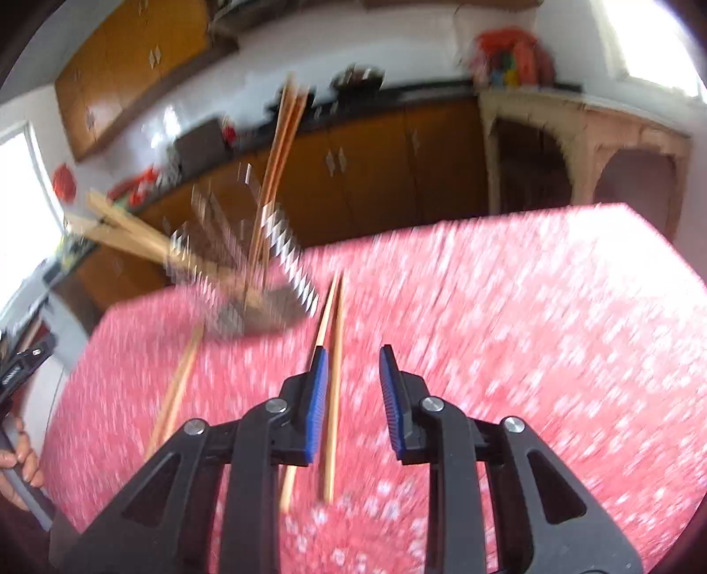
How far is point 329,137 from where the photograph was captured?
1154 millimetres

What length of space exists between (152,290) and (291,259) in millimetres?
1908

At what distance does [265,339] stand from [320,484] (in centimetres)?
17.5

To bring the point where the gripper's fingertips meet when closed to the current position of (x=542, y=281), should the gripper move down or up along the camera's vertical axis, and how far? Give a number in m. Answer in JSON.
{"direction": "up", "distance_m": 0.044}

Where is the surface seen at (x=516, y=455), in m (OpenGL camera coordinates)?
(0.044, -0.045, -0.052)

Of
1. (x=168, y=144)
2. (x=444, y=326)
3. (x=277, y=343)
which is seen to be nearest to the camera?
(x=444, y=326)

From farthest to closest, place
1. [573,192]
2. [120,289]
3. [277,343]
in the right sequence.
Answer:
[120,289] > [573,192] > [277,343]

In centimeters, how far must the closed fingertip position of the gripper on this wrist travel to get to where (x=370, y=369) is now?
10.9

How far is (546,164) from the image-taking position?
0.886 m

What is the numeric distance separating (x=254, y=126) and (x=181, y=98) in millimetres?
686

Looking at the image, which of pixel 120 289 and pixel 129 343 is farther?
pixel 120 289

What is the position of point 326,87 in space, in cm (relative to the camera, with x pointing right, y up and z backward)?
(-16.6, 129.6, -139.7)

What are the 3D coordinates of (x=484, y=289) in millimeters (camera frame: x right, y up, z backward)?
(141, -2, -267)

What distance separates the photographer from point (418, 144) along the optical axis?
3.832 ft

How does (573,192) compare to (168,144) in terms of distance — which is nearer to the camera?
(573,192)

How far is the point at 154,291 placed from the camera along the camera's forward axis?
5.263 ft

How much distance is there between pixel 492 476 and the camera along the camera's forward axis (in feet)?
0.181

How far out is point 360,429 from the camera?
18.9 cm

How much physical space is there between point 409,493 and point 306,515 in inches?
2.94

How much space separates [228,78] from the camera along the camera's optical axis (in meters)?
1.297

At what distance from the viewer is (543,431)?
5.54 inches

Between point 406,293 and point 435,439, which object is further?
point 406,293

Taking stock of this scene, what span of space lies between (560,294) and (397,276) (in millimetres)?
194

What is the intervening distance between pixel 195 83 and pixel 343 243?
164.7 cm

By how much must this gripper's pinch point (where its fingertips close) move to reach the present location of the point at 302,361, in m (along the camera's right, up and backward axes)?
(-0.050, -0.035, -0.128)

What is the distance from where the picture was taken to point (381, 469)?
0.527ft

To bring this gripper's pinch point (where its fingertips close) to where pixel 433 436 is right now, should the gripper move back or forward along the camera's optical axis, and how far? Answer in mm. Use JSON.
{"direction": "back", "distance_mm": 62}
